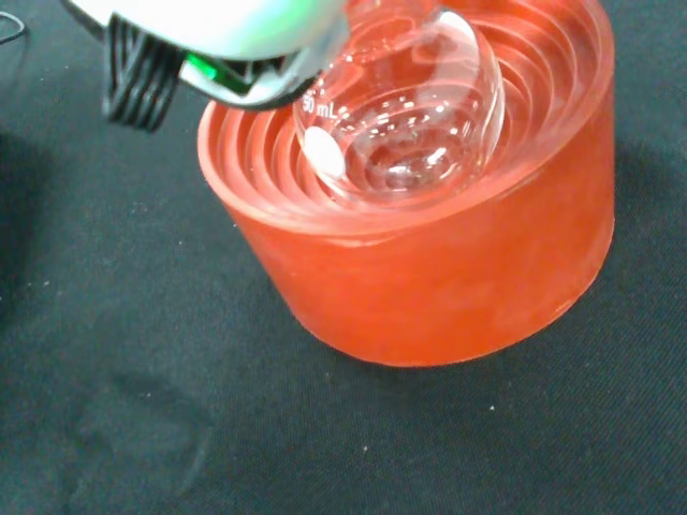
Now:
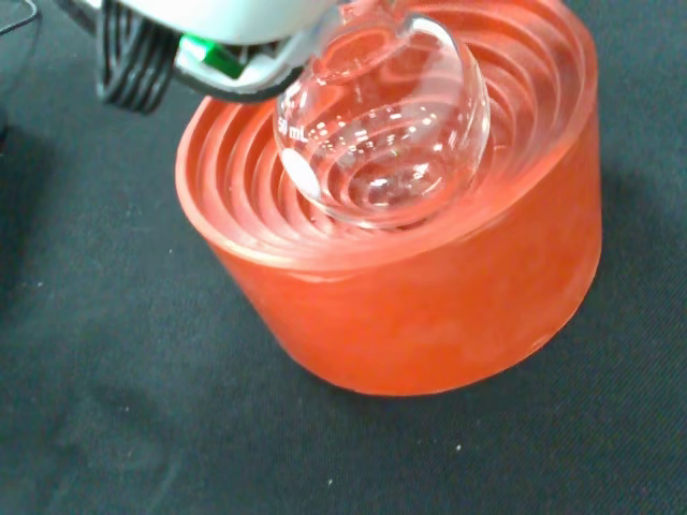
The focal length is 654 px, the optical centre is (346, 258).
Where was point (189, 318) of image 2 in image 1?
[206, 304]
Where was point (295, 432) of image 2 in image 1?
[325, 405]
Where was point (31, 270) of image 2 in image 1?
[36, 270]
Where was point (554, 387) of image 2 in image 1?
[582, 345]
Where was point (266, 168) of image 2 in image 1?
[284, 151]
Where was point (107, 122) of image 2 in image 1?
[106, 127]
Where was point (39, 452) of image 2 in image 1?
[58, 442]
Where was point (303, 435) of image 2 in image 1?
[333, 406]
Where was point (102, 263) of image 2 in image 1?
[111, 258]
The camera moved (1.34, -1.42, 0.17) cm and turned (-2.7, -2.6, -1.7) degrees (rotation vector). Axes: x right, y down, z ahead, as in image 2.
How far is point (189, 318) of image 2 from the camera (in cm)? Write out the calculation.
In image 1: (206, 304)
Lens distortion: small
Without the rotation = (206, 304) rotated by (2.7, 2.6, 1.7) degrees = (236, 269)
Parallax in y = 269 - 318 = -49 px
Pixels from centre = 269 - 258 = 11 px
Depth = (focal length * move down - pixels from centre * move ahead) / parallax = (654 * (-1.42) - 11 * 0.17) / (-49) = (-928.68 - 1.87) / (-49) = -930.55 / (-49) = 19.0 cm
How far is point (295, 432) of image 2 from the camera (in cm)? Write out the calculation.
In image 1: (325, 405)
Lens distortion: small
Without the rotation = (325, 405) rotated by (2.7, 2.6, 1.7) degrees = (351, 373)
Parallax in y = 373 - 432 = -59 px
Pixels from centre = 373 - 258 = 115 px
Depth = (focal length * move down - pixels from centre * move ahead) / parallax = (654 * (-1.42) - 115 * 0.17) / (-59) = (-928.68 - 19.55) / (-59) = -948.23 / (-59) = 16.1 cm
